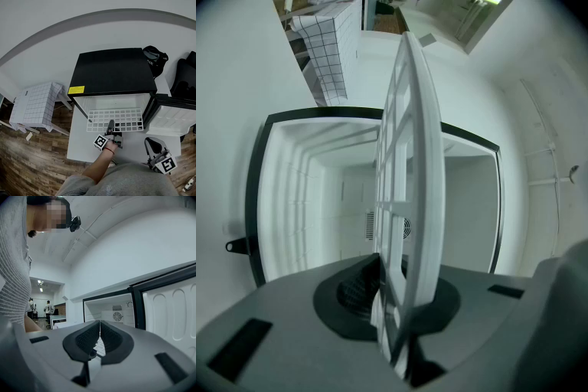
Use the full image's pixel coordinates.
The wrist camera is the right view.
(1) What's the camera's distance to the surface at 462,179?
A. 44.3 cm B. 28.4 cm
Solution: B
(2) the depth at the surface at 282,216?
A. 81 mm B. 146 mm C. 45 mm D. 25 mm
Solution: B
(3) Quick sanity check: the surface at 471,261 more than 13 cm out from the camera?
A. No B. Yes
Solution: B
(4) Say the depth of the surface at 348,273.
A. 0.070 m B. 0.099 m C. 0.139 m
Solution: A
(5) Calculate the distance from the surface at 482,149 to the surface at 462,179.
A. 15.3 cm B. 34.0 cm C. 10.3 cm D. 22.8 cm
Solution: C
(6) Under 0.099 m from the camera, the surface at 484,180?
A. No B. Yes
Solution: A
